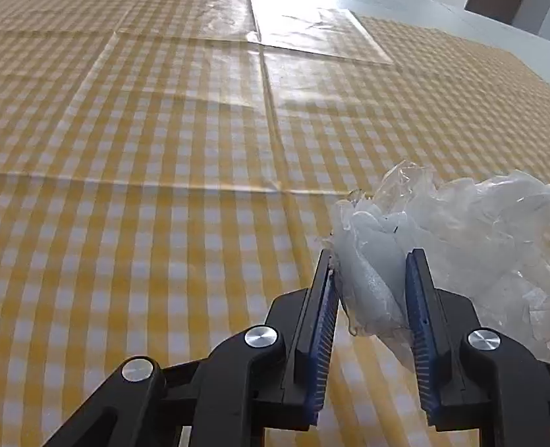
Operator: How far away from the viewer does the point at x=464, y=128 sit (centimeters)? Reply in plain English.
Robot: Along the camera's viewing axis, the point at x=464, y=128 is 41.5 centimeters out.
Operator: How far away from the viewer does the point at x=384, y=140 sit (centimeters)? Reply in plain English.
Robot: Along the camera's viewing axis, the point at x=384, y=140 is 35.9 centimeters out.
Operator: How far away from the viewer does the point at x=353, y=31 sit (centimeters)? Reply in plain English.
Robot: Along the camera's viewing axis, the point at x=353, y=31 is 58.1 centimeters out.
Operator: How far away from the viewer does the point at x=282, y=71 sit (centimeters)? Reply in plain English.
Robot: Along the camera's viewing axis, the point at x=282, y=71 is 42.5 centimeters out.
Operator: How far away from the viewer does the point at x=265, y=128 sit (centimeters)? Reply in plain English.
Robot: Along the camera's viewing axis, the point at x=265, y=128 is 33.8 centimeters out.
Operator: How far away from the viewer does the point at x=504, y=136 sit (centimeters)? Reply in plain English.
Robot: Along the camera's viewing axis, the point at x=504, y=136 is 42.2 centimeters out.
